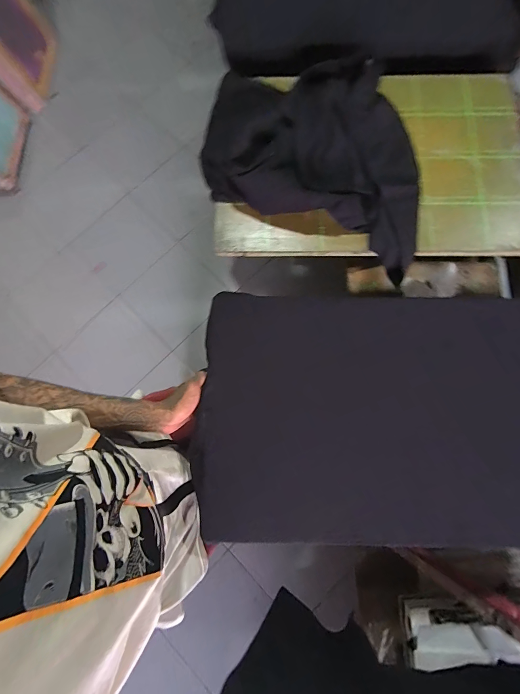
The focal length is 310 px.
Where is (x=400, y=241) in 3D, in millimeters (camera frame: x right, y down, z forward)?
(259, -194, 577)

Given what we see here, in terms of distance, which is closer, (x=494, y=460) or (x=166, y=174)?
(x=494, y=460)

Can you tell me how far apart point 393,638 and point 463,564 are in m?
0.35

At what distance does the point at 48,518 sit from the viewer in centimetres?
23.1

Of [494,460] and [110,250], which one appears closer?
[494,460]

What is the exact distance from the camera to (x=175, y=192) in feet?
5.52

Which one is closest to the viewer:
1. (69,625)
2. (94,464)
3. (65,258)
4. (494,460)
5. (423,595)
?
(69,625)

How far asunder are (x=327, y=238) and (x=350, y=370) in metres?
0.32

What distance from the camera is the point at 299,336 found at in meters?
0.76

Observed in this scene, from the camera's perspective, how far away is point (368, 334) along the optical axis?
73.7cm

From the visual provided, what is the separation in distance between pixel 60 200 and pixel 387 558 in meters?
2.12

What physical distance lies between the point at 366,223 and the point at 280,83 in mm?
349

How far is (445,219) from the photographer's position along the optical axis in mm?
579

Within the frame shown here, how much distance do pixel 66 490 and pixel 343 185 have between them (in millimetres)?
600

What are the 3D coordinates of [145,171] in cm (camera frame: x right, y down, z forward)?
(-60.1, -92.1, 164.6)

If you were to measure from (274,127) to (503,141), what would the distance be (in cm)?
44.1

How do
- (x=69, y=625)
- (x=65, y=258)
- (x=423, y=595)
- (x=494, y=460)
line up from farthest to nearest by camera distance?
(x=65, y=258), (x=423, y=595), (x=494, y=460), (x=69, y=625)

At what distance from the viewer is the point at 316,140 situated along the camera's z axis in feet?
1.86

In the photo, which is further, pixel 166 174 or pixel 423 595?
pixel 166 174

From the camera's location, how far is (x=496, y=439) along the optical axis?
1.929ft

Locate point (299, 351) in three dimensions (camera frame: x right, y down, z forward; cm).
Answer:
(9.7, 1.0, 76.4)

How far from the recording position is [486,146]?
60.4cm

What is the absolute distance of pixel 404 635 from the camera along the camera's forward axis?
36.80 inches
